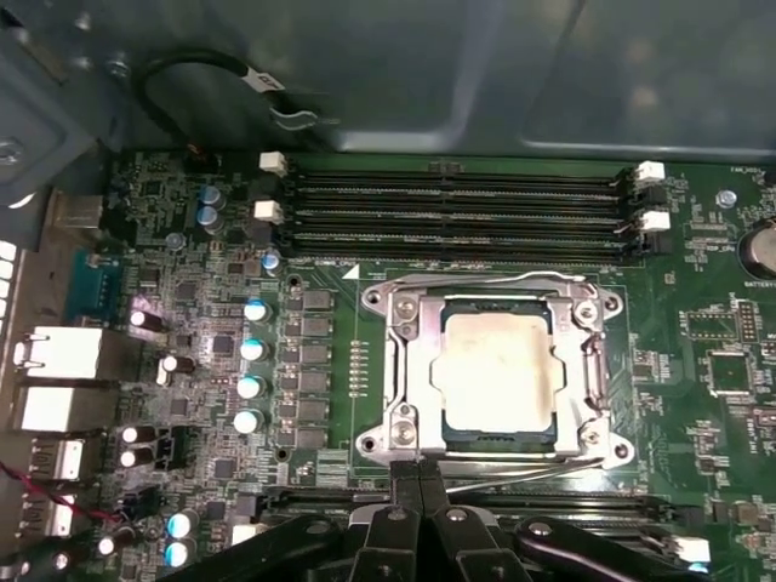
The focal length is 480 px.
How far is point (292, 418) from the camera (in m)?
0.180
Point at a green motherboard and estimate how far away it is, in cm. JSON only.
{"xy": [715, 329], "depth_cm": 18.9}
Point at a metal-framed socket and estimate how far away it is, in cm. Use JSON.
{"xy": [406, 365], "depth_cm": 18.0}
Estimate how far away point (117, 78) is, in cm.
15.5
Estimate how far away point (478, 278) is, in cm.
18.9
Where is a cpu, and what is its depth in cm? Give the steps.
Position in the image: (491, 370)
Edges: (431, 372), (561, 372)
Apparent span = 561 - 431 = 130 px
Actual span ≈ 4.9 cm
Depth = focal length × actual span / apparent span = 480 × 4.9 / 130 = 18.1 cm
